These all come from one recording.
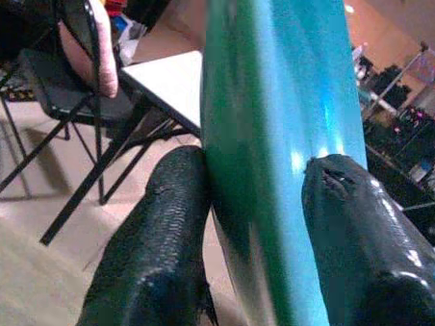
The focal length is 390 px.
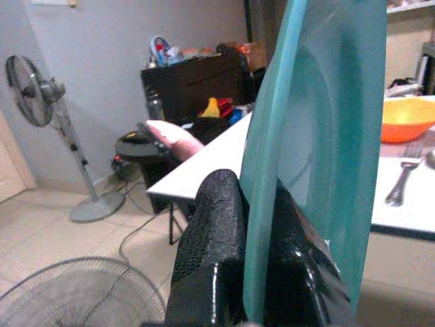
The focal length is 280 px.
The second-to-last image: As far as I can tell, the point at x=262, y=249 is 0.073 meters from the camera.
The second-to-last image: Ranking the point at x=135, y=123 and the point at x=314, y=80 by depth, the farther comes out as the point at x=135, y=123.
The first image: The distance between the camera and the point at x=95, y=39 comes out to 0.933 meters.
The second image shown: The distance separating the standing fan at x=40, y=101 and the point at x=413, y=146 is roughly 1.477 meters.
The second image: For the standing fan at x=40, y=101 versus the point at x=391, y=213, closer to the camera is the point at x=391, y=213.
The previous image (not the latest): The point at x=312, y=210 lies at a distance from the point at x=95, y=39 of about 0.962 meters.
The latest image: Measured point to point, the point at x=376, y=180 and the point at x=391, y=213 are 0.220 meters apart.
